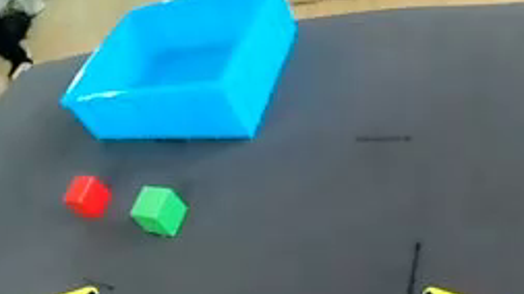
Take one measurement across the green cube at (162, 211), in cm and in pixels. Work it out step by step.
True span ≈ 4.6 cm
Edges: (136, 200), (186, 221)
Apparent span = √((186 - 136)² + (221 - 200)²) = 54 px
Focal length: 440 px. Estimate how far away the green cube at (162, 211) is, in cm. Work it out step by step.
Distance = focal length × true span / apparent span = 440 × 4.6 / 54 = 37.5 cm
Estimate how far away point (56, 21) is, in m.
3.206
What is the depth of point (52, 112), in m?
0.600
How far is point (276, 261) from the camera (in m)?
0.310
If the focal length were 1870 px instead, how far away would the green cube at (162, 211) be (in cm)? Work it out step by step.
Distance = focal length × true span / apparent span = 1870 × 4.6 / 54 = 159.3 cm
